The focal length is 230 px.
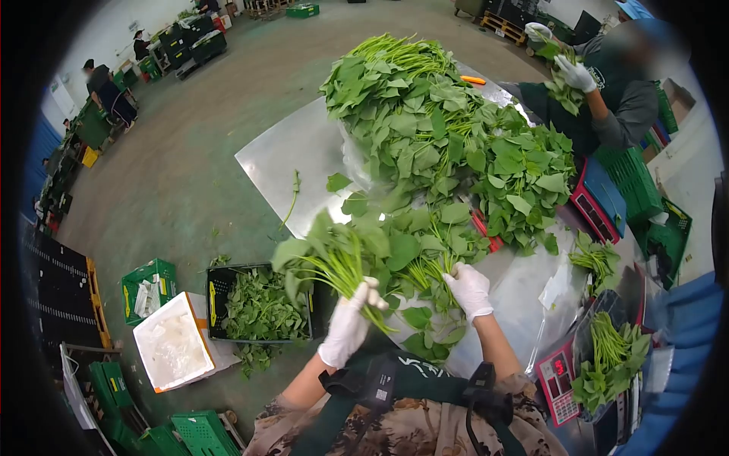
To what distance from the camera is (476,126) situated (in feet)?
1.617

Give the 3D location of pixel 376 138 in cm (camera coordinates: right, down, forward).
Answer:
(0.3, -19.4, 47.2)

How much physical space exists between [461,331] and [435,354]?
0.269 feet

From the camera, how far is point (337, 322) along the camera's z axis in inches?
13.23

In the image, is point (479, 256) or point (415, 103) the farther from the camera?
point (479, 256)

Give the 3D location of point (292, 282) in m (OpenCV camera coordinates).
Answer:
(-0.145, 0.092, 0.383)

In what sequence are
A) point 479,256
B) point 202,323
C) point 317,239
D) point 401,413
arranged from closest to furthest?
point 401,413
point 317,239
point 479,256
point 202,323

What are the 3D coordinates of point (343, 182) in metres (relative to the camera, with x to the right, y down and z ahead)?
(-0.085, -0.125, 0.599)

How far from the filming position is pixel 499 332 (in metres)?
0.361

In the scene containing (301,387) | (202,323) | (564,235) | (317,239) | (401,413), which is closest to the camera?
(401,413)

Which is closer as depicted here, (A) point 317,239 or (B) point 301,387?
(B) point 301,387

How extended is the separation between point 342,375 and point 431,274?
332 millimetres

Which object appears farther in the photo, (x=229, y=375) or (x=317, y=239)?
(x=229, y=375)

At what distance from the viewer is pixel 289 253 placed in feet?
1.314

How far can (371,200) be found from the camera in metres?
0.580

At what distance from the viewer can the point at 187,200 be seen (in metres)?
1.344

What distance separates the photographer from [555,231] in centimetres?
57.5

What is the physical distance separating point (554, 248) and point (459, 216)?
0.355 meters

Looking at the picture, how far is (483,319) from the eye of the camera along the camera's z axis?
1.244 ft

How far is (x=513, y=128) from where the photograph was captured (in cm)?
66.7

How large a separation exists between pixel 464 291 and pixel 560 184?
334 mm

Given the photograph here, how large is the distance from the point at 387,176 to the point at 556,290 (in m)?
0.578

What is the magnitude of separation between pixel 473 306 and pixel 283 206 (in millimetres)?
501
